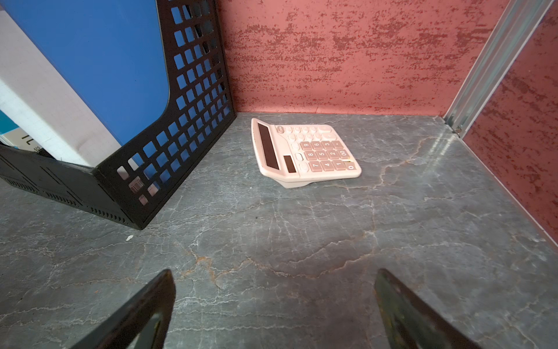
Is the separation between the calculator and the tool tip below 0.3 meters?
Yes.

